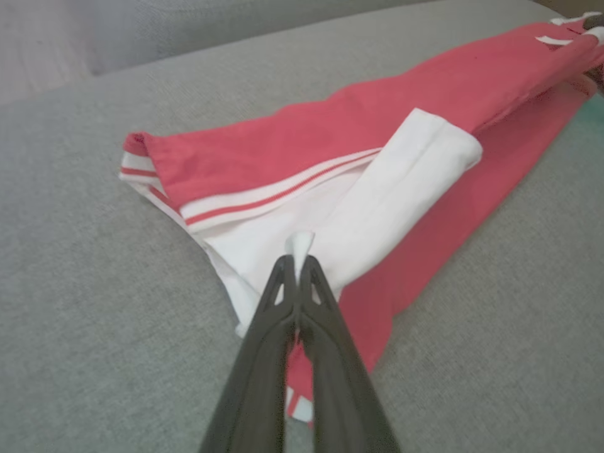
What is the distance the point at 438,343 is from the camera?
16.4 centimetres

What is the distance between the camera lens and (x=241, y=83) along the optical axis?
0.833 feet

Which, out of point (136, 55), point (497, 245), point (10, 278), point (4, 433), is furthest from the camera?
point (136, 55)

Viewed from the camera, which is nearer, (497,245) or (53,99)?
(497,245)

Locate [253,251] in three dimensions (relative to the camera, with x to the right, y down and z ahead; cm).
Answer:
(-2.3, 1.2, 14.7)

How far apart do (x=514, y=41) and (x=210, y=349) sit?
0.383 m

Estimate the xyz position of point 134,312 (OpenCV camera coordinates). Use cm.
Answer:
(-8.3, 4.2, 14.7)

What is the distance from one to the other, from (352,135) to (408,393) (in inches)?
5.93

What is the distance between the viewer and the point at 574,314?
0.190 metres

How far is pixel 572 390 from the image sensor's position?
168mm

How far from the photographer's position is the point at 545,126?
0.873 feet

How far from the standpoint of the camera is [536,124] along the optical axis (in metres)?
0.264

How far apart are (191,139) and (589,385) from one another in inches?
10.57

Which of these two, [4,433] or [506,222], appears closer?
[4,433]

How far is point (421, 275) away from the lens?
0.579ft

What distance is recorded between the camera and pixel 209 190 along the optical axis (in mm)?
157

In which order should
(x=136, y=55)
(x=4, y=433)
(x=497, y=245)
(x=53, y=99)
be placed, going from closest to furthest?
1. (x=4, y=433)
2. (x=497, y=245)
3. (x=53, y=99)
4. (x=136, y=55)

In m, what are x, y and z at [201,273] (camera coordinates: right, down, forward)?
(-0.054, 0.025, 0.162)

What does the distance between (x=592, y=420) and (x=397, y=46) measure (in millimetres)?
336

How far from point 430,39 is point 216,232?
12.87 inches

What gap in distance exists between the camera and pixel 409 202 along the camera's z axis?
0.462 ft

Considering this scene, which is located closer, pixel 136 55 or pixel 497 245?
pixel 497 245

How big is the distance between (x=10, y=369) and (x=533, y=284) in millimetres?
287
